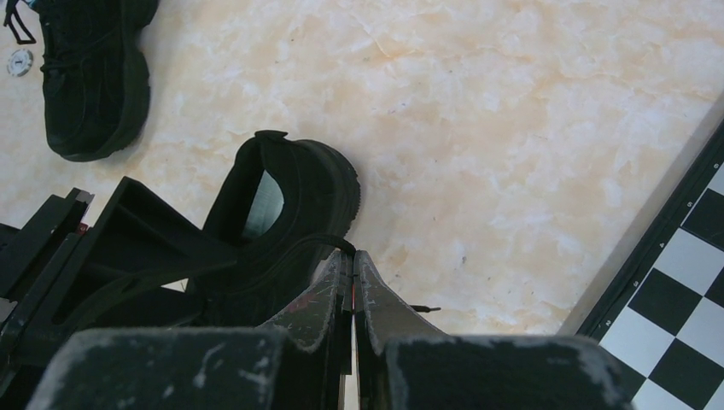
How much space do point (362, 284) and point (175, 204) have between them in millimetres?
359

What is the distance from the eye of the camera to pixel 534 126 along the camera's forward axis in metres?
0.33

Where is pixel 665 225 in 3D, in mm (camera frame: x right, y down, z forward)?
(229, 14, 275)

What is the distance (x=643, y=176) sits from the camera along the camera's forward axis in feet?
1.00

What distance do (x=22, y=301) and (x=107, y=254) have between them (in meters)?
0.04

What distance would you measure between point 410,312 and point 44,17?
1.580ft

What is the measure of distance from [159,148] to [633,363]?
489 mm

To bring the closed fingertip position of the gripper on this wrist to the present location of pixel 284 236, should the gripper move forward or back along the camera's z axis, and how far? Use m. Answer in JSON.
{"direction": "forward", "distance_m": 0.120}

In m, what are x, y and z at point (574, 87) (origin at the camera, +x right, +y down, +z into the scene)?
(0.191, -0.108, 0.329)

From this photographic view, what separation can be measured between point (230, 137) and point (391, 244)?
0.21m

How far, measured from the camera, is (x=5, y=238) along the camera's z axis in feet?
0.52

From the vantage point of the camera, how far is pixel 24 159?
1.515 feet

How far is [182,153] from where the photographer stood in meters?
0.41

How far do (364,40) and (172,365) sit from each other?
0.40 meters

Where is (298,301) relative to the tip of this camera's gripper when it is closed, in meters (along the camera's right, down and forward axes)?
(-0.012, 0.003, -0.057)

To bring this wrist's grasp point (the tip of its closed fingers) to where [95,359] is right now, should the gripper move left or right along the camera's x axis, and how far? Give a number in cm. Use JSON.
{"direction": "left", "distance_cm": 1.9}

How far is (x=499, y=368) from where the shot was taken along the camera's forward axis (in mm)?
31

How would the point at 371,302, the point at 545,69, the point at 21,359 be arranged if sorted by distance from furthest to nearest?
1. the point at 545,69
2. the point at 21,359
3. the point at 371,302

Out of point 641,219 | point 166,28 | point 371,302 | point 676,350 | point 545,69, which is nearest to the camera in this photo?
point 371,302

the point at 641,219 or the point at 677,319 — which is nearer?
the point at 677,319

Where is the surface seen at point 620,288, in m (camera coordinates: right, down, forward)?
(0.194, 0.061, 0.274)

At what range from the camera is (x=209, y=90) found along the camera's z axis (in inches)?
16.43

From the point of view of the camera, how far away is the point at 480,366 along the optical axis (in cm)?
3.1

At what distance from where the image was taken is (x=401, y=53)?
0.37 m

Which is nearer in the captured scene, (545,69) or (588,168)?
(588,168)

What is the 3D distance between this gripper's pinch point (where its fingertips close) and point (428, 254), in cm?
19.3

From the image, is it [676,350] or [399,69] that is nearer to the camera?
[676,350]
